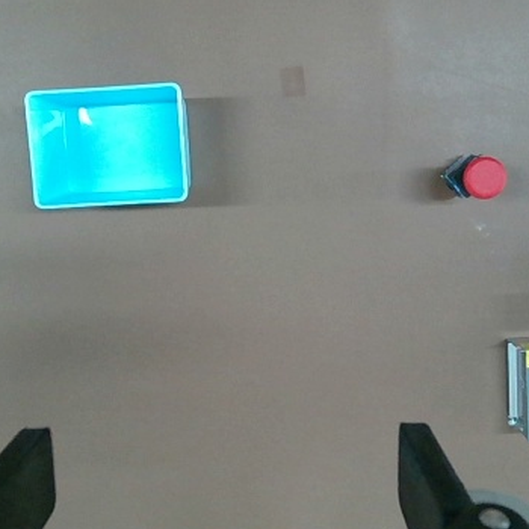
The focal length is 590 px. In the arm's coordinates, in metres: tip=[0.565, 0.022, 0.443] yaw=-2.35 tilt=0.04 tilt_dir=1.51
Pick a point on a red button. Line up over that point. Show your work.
Red button: at (484, 177)
Where the gripper would land: (269, 228)
Gap right in the image ≈ 0.195 m
Gap up in the image ≈ 0.053 m
Image right, in the arm's axes = (cos(yaw), sin(yaw)) = (cos(-2.35), sin(-2.35)) = (-0.703, -0.711)
Image up, in the arm's axes = (-sin(yaw), cos(yaw)) = (0.711, -0.703)
Move = gap right · image right + gap up · image up = 0.195 · (-0.703, -0.711) + 0.053 · (0.711, -0.703) = (-0.099, -0.176) m
Target = tip + move = (0.565, 0.022) + (-0.099, -0.176) = (0.466, -0.154) m
Length of the move = √((-0.099)² + (-0.176)²) = 0.202 m
Lined up to begin with (within 0.02 m)? 0.202 ≥ 0.02, so no
